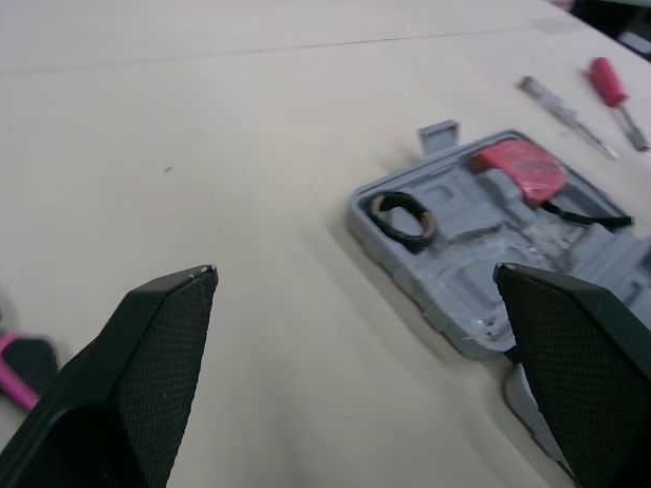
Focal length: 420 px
Input: What's the z-distance of the point at (600, 324) from the camera in centimeters?
Output: 6.6
Input: Which is farther out, the point at (147, 322) or the point at (634, 280)?
Output: point at (634, 280)
Input: how far away is the point at (165, 319) from the camera in this shot
I need it in centimeters.
Output: 7.2
Input: depth of the point at (512, 481)
I need it in centimeters.
Output: 17.6
